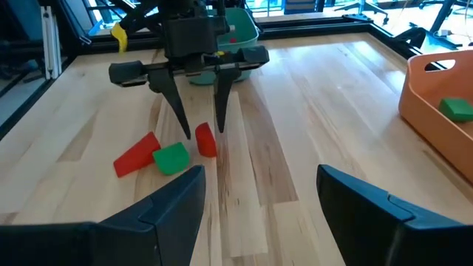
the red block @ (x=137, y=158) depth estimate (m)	0.302
